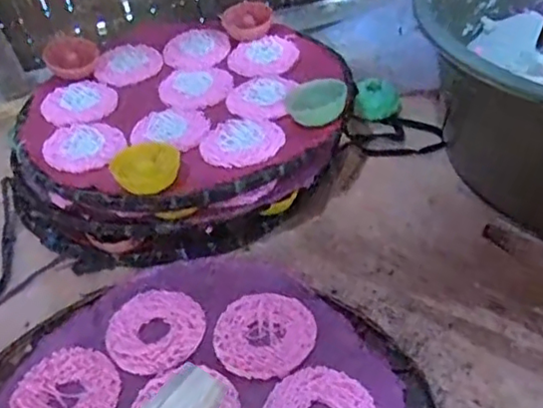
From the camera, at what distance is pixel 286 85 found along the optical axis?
2.236 feet

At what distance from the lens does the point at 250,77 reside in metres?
0.710

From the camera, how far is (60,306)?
0.574m

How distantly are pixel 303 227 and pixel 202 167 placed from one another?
11.6 centimetres

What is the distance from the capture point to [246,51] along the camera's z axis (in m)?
0.748

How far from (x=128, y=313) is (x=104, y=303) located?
31 millimetres

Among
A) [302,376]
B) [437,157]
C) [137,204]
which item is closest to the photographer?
[302,376]

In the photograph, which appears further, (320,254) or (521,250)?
(320,254)

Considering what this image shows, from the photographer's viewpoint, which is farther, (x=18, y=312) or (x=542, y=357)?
(x=18, y=312)

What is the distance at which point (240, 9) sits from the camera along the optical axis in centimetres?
78.8

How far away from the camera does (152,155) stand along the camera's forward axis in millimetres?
591

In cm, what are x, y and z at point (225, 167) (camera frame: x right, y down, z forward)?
(-4.2, -3.4, 58.8)

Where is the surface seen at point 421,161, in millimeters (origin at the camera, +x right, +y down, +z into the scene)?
(164, -47, 696)

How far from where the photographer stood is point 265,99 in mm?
671

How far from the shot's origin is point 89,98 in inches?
27.66

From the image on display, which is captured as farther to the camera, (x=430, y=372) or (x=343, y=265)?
(x=343, y=265)

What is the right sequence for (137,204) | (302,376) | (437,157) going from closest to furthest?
(302,376), (137,204), (437,157)

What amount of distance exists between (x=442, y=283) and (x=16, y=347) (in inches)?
14.75

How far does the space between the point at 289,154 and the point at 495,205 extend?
21.1 cm

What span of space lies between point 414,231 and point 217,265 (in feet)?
0.634

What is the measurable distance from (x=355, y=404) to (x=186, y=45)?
1.612ft

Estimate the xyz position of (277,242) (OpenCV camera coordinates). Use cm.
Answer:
(0.6, 3.7, 60.6)

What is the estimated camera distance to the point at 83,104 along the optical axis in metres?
0.696
